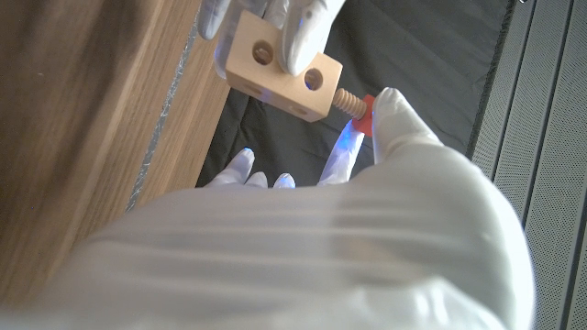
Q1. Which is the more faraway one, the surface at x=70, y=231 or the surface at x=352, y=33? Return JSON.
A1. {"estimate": "surface at x=352, y=33"}

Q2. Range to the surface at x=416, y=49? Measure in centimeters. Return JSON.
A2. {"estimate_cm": 67.3}

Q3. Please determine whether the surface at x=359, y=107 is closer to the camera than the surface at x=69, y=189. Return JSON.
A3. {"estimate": true}

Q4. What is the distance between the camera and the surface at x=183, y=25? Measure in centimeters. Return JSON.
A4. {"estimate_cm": 25.2}

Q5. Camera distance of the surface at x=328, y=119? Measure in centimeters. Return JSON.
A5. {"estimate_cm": 60.4}

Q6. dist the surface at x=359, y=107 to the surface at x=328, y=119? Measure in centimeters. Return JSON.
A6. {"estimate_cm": 47.7}

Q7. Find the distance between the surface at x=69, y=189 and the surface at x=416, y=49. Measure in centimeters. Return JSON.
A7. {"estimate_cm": 86.5}

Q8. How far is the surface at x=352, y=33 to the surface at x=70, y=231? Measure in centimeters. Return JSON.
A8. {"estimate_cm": 73.1}

